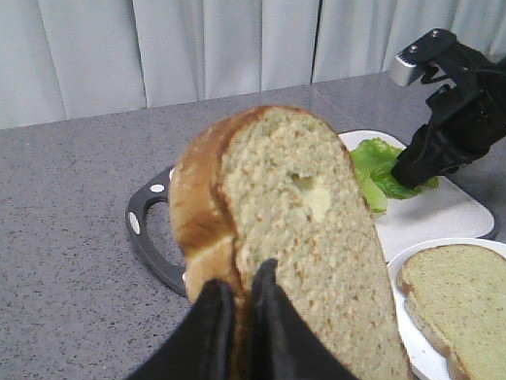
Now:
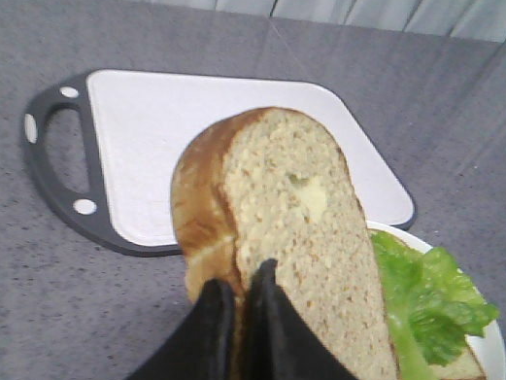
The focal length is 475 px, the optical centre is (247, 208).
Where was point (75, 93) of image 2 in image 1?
[161, 188]
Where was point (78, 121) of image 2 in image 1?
hidden
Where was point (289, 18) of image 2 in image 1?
[329, 80]
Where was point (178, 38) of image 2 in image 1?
hidden
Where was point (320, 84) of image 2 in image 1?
[371, 128]
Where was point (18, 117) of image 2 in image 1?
[122, 217]
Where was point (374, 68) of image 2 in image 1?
[419, 102]
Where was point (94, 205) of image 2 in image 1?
hidden
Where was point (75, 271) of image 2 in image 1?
hidden
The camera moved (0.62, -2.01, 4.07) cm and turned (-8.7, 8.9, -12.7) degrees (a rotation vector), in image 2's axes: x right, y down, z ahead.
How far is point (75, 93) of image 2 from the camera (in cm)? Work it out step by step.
Same point in image 1: (161, 188)
Lens distortion: small
Without the rotation = (161, 188) rotated by (8.7, -8.9, 12.7) degrees = (95, 85)
Disparity in x = 95 − 75 = 20 px
Pixels from centre = 95 − 247 = -152 px
Depth = (focal length × move right − pixels from centre × move ahead) ÷ disparity = (475 × 0.62 − (-152) × 4.07) ÷ 20 = (294.5 − (-618.64)) ÷ 20 = 913.14 ÷ 20 = 45.7 cm
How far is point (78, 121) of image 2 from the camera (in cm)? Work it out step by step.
Same point in image 1: hidden, so can't triangulate
Depth ≈ 43.7 cm
